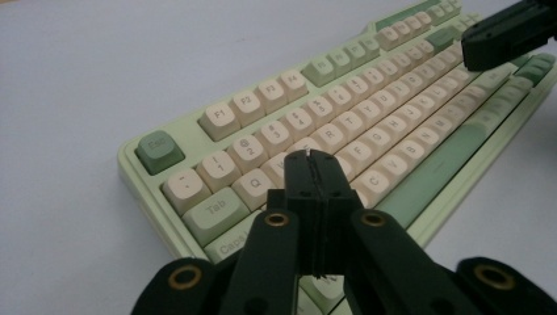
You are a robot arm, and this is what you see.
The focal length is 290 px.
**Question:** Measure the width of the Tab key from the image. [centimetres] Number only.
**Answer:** 1.7

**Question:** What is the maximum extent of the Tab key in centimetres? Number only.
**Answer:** 2.6

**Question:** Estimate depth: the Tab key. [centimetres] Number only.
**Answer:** 13.3

